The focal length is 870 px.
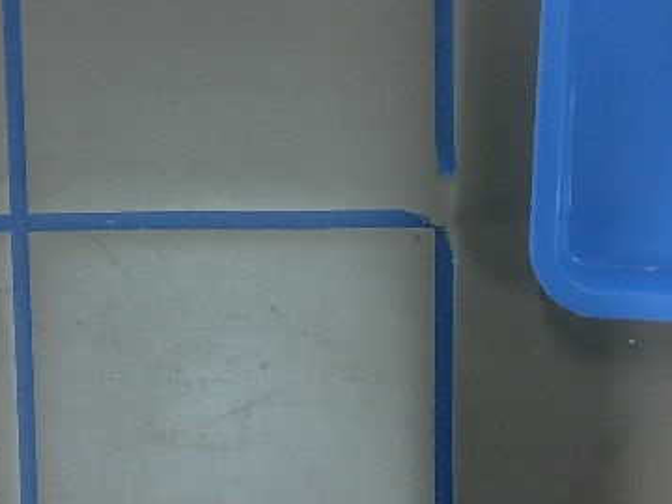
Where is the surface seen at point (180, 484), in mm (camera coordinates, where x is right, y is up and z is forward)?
(-90, -134, 505)

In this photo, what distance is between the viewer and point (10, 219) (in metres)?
0.49

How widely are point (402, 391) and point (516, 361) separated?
0.07m

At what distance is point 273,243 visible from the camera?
0.49 m

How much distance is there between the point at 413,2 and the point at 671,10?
5.40 inches

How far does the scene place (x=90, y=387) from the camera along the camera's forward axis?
502 mm

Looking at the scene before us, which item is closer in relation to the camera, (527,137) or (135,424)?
(527,137)

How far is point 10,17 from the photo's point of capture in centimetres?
48.3

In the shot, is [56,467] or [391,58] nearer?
[391,58]

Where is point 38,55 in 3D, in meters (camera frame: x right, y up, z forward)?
(-0.168, 0.111, 0.485)

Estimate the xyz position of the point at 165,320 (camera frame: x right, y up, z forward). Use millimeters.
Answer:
(-97, -39, 495)

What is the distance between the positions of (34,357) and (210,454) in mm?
116

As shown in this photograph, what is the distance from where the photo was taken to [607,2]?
18.12 inches

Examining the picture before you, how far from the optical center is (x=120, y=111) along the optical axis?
19.09 inches

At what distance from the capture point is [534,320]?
48.1cm

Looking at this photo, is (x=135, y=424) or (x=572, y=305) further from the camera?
(x=135, y=424)

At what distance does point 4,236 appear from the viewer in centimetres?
49.7

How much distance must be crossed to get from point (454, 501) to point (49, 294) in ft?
0.85

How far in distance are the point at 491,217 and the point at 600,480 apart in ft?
0.52

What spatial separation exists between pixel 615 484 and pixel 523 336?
0.10m

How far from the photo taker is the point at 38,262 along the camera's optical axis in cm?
49.7
